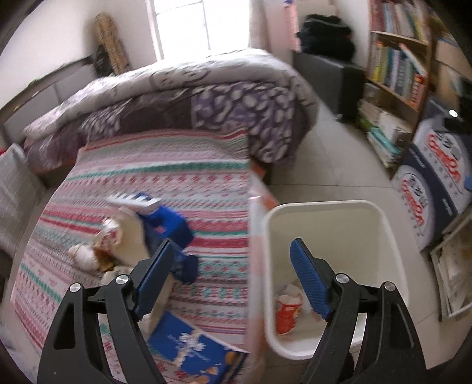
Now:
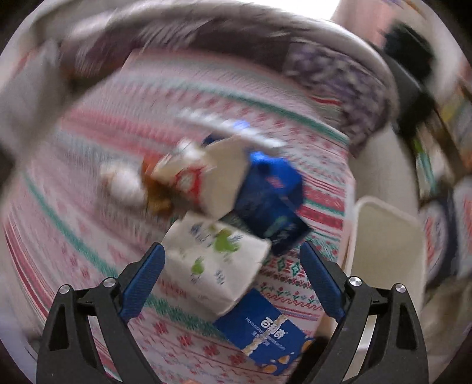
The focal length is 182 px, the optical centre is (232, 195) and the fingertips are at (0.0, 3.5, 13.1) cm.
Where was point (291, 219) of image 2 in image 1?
[178, 255]
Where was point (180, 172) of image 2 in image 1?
[102, 240]
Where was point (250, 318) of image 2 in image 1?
[170, 335]
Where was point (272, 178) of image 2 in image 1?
[157, 227]
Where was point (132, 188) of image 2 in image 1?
[89, 258]
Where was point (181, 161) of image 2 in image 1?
[103, 232]
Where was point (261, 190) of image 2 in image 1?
[154, 238]
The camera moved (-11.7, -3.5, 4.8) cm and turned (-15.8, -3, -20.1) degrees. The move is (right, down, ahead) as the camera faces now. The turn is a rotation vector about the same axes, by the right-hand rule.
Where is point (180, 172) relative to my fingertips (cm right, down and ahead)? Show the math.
Match in image 1: (102, 240)
Lens distortion: too large to triangulate
Depth ~ 14.9 cm
Right of the camera = (x - centre x) * depth / focal length = (180 - 232) * 14.9 / 182 = -4.3 cm
Down from the camera = (y - centre y) * depth / focal length = (172 - 195) * 14.9 / 182 = -1.9 cm
From the fingertips = (right, down, depth) - fingertips = (-4.3, -1.9, 14.9) - (0.0, 3.5, 13.1) = (-4.3, -5.4, 1.8) cm
Between the fingers? no
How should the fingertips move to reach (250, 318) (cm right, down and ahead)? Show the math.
Match in image 1: (170, 335)
Lens distortion: too large to triangulate
Depth ~ 13.8 cm
Right of the camera ~ 1.6 cm
Down from the camera ~ 11.2 cm
From the fingertips = (right, down, depth) - fingertips = (1.6, 11.2, 13.8) - (0.0, 3.5, 13.1) = (1.6, 7.7, 0.7) cm
Between the fingers? no
